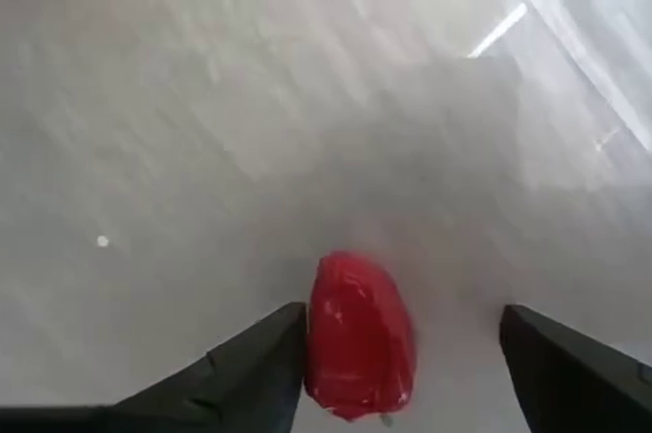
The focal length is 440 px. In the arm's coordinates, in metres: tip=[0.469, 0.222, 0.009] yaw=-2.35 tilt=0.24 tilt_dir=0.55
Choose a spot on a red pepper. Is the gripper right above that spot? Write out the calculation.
Red pepper: pixel (359, 336)
Spot straight below the gripper: (410, 318)
Offset right in the picture ~ -0.009 m
Offset up in the picture ~ 0.004 m
Picture right, in the arm's axes = (cos(yaw), sin(yaw)) = (cos(-2.35), sin(-2.35)) = (-0.703, -0.711)
Picture up, in the arm's axes = (-sin(yaw), cos(yaw)) = (0.711, -0.703)
Move = offset right * picture right + offset up * picture up = -0.009 * (-0.703, -0.711) + 0.004 * (0.711, -0.703) = (0.009, 0.004) m
New position = tip + move = (0.469, 0.222) + (0.009, 0.004) = (0.478, 0.226) m
Length of the move = sqrt(0.009**2 + 0.004**2) = 0.010 m
Lined up (within 0.02 m)? 0.010 < 0.02, so yes
